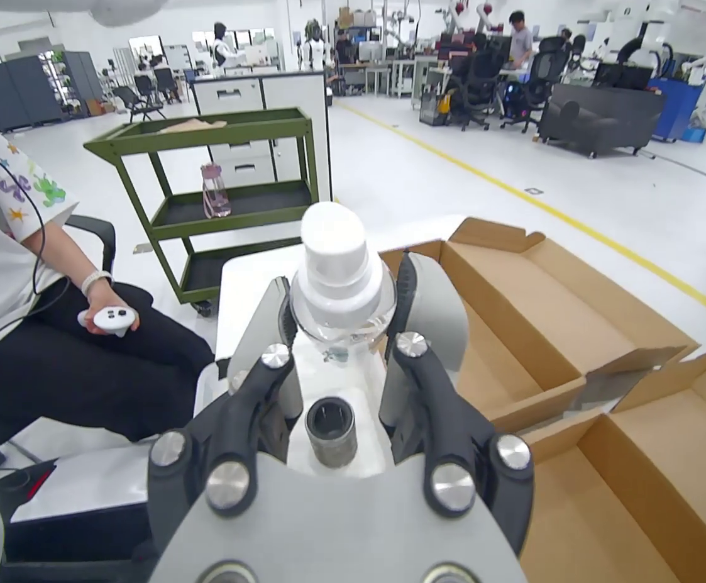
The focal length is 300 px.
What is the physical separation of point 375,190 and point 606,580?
7.311 ft

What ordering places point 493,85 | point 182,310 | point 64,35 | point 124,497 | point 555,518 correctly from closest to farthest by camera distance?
point 555,518, point 124,497, point 182,310, point 493,85, point 64,35

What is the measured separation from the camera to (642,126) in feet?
7.62

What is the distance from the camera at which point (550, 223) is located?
1.72 meters

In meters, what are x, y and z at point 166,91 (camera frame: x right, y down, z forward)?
(-3.043, -3.247, 4.588)

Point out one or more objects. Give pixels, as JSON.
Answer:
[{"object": "metal sleeve", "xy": [332, 427]}, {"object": "bottle", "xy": [334, 255]}]

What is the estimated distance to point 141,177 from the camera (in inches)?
107.82

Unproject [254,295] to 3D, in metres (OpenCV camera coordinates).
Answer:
(-0.189, 0.009, 0.570)

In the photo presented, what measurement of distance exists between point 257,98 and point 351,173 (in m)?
1.09

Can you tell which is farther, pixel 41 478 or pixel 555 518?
pixel 41 478

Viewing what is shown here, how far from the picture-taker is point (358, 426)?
1.223ft

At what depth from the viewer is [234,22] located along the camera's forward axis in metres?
4.77

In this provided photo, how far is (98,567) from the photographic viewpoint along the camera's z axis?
0.51 meters

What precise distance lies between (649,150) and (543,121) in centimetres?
104.5

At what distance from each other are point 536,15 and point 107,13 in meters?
6.32

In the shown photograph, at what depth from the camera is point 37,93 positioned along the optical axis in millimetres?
4202

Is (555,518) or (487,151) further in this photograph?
(487,151)

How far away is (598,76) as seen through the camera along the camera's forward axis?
232.2cm
